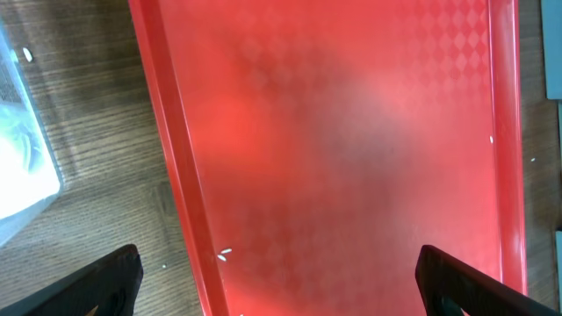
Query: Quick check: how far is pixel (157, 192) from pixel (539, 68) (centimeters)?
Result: Just about 37.5 centimeters.
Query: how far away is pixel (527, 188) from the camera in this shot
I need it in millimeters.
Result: The depth is 298 millimeters.
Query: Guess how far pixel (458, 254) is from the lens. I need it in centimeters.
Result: 26.3 centimeters, roughly.
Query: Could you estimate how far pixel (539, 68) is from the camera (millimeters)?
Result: Approximately 288 millimeters.
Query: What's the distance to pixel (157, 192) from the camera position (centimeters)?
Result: It's about 16.4 centimeters away.
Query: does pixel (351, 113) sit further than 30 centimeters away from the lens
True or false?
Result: false
